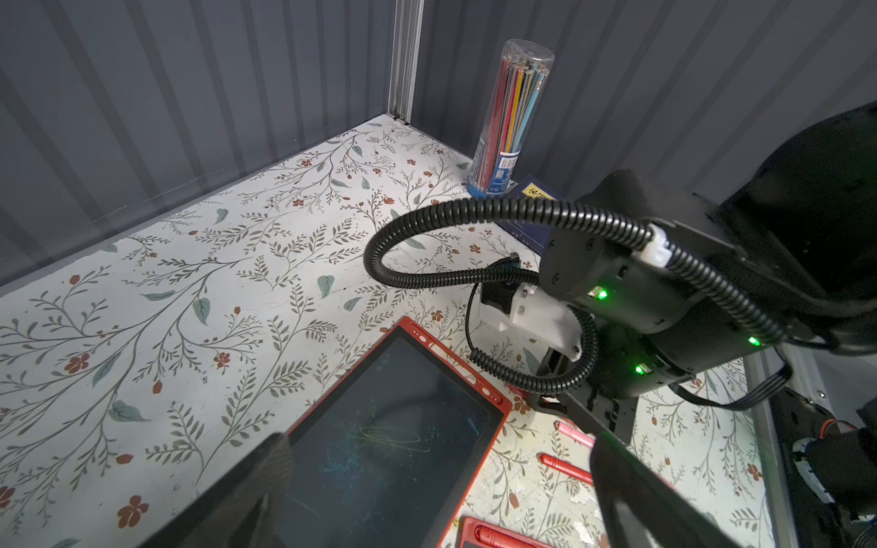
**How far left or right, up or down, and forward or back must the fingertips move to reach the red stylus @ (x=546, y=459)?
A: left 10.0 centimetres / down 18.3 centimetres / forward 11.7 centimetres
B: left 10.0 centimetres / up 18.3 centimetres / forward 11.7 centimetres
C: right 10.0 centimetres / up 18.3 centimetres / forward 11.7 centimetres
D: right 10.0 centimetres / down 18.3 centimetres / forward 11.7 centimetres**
D

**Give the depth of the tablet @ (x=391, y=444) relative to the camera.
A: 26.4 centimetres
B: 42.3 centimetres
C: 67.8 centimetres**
A

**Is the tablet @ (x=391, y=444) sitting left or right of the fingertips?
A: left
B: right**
A

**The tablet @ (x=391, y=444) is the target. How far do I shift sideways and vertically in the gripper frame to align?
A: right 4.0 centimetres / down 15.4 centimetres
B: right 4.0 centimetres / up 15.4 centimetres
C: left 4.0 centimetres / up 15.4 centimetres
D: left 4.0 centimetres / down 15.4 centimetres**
D

